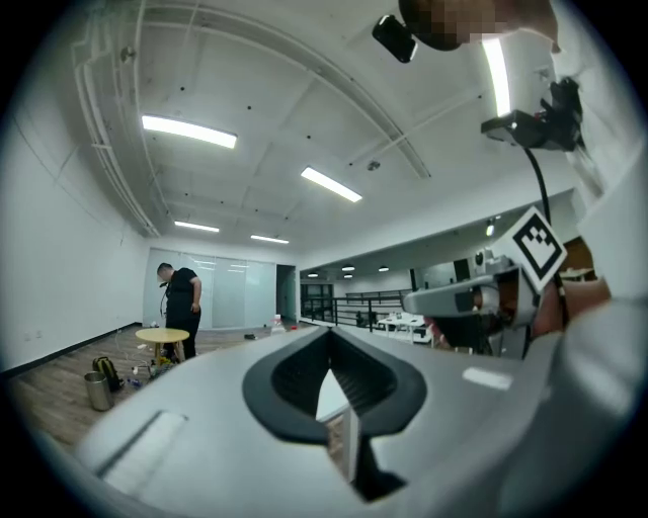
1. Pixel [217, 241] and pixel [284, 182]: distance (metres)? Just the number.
3.16
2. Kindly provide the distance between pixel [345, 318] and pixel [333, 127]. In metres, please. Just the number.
4.94
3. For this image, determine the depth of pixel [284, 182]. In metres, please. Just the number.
3.35
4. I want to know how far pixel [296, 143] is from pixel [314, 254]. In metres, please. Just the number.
3.67
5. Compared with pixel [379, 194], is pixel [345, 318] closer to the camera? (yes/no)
No.
